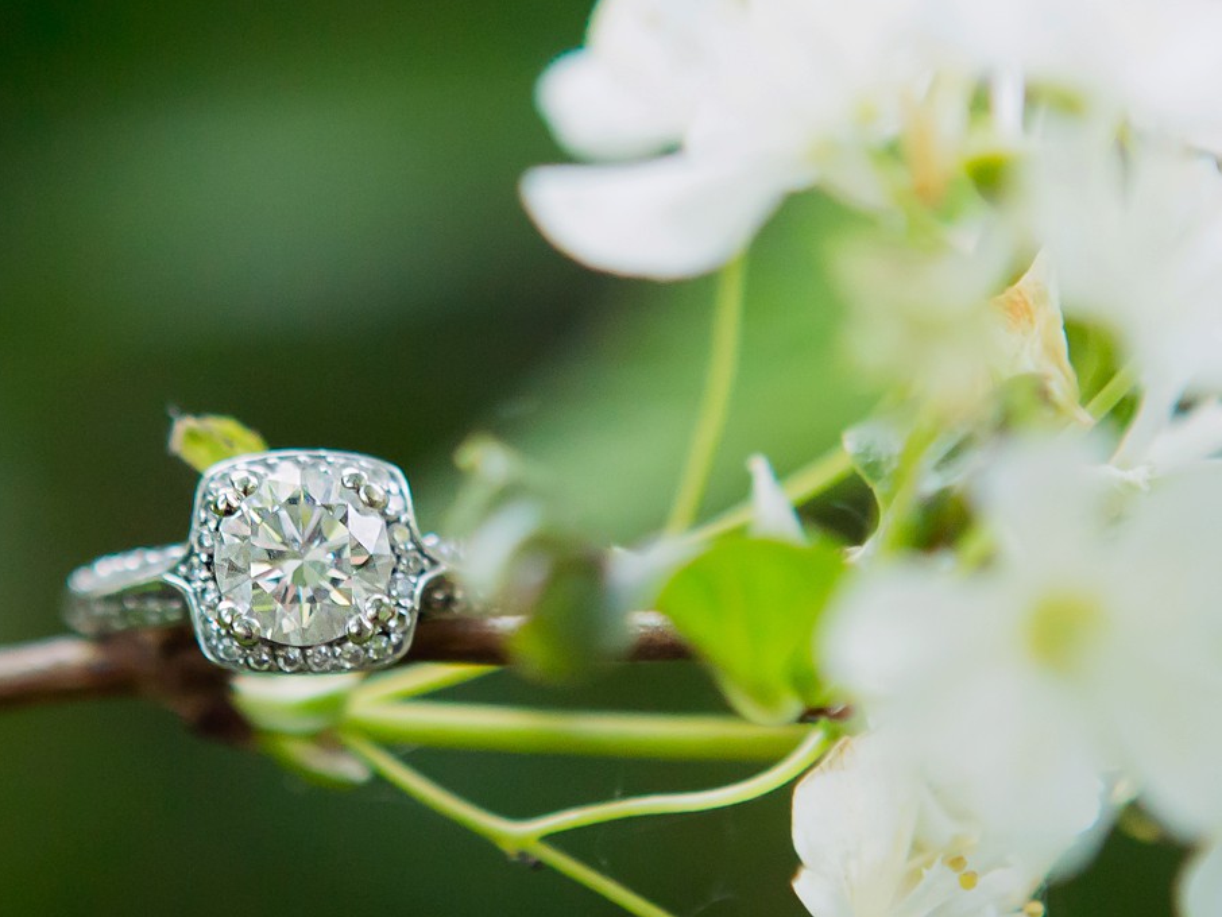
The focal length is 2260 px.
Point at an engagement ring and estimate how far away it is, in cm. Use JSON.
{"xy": [277, 569], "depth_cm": 10.6}
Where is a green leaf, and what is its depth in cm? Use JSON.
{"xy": [757, 620], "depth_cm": 8.5}
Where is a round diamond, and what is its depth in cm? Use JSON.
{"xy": [302, 554], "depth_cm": 10.6}
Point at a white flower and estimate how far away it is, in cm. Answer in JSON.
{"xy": [1174, 693], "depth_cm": 7.3}
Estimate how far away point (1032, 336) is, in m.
0.088
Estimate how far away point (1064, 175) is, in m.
0.074
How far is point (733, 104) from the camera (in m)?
0.082
